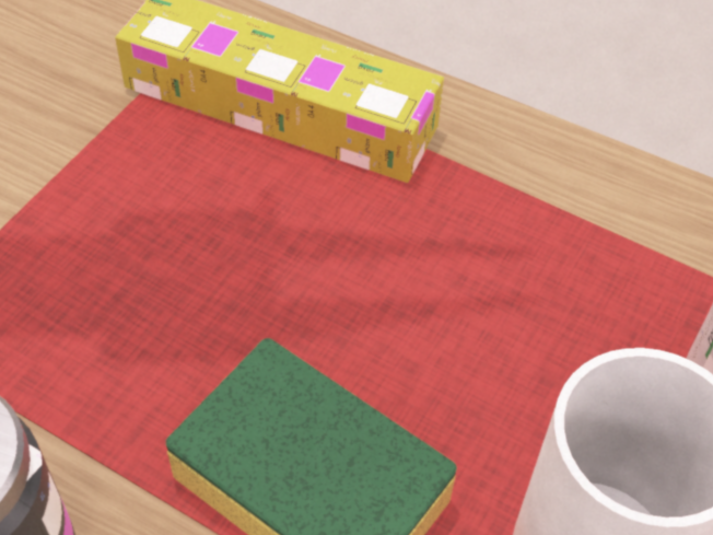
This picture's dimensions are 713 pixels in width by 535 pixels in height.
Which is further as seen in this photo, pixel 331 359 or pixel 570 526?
pixel 331 359

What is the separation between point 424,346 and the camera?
20.74 inches

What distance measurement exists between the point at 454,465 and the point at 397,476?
2.4 cm

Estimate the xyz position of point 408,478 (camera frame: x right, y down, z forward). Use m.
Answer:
(0.021, 0.086, 0.451)

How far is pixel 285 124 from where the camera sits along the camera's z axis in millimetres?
591

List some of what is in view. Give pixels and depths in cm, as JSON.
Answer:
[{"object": "box", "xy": [281, 82], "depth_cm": 57.5}, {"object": "sponge", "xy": [310, 468], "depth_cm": 45.2}]

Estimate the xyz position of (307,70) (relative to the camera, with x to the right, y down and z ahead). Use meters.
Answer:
(-0.026, -0.104, 0.581)

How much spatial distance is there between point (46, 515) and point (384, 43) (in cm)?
138.0

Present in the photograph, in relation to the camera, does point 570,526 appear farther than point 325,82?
No

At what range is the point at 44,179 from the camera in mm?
585

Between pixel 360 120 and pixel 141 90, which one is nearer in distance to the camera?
pixel 360 120

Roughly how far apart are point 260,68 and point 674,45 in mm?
1286

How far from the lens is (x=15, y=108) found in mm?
615

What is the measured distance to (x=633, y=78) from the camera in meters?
1.68

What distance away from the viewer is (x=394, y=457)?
456 mm

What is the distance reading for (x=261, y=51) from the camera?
23.18 inches

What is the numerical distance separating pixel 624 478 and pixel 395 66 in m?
0.24

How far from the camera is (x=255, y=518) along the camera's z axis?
0.45 meters
